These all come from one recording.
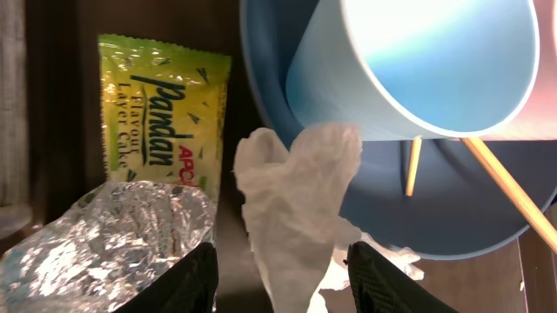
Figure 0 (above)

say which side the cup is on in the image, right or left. right
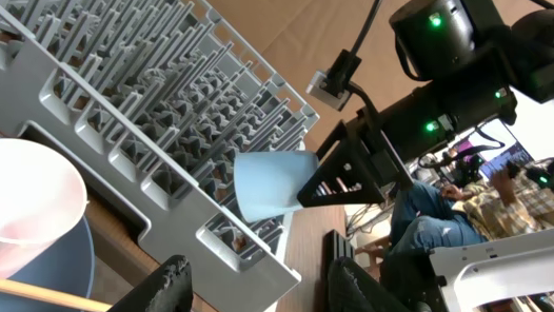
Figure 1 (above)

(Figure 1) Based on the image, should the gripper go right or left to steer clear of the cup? right
